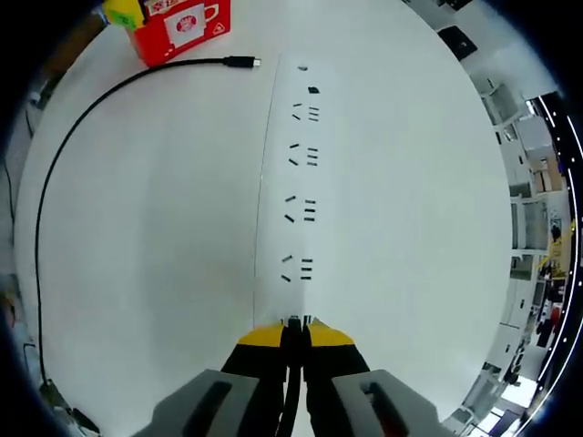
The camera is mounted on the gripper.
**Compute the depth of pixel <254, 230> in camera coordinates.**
128 mm

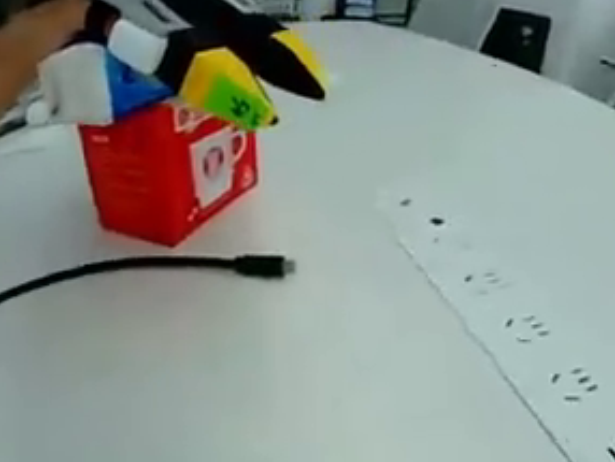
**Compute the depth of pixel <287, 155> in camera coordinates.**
413 mm

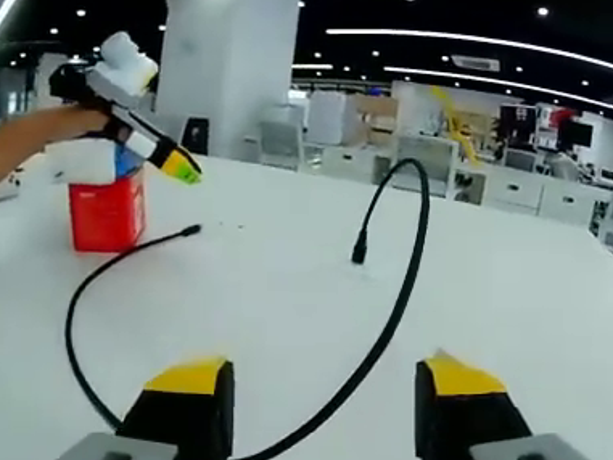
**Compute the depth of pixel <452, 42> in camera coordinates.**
4537 mm

